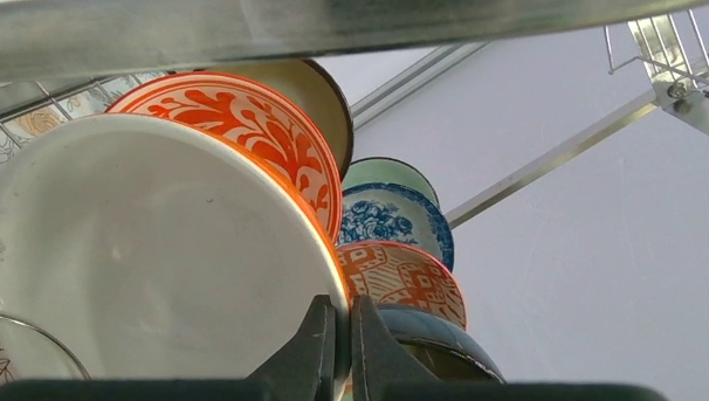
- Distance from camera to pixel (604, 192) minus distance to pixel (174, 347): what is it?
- 45.4 centimeters, approximately.
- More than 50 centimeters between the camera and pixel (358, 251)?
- No.
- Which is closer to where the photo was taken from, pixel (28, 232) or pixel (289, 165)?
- Pixel (28, 232) is nearer.
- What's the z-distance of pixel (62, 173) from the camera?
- About 14.8 centimeters from the camera.
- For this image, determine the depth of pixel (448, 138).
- Its depth is about 72.8 centimeters.
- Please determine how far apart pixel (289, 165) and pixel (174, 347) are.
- Estimated: 9.2 centimeters.
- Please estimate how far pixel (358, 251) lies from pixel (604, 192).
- It's about 44.7 centimeters.
